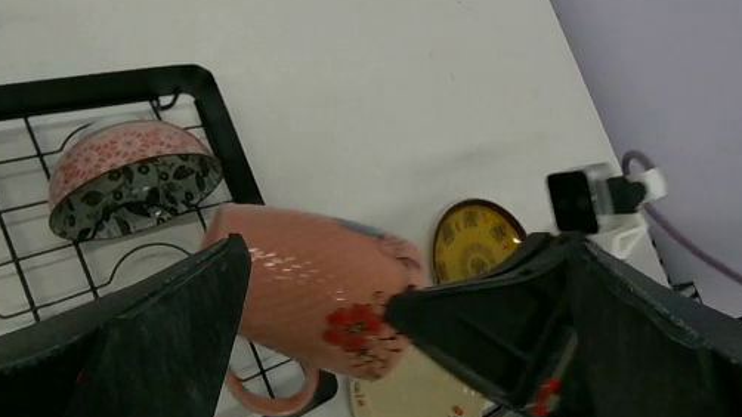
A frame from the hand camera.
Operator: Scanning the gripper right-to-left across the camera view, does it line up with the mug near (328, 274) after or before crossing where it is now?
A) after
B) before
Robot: A
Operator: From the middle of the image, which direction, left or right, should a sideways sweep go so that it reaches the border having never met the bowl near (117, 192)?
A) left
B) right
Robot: B
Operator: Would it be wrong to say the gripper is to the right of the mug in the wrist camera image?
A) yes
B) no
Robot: B
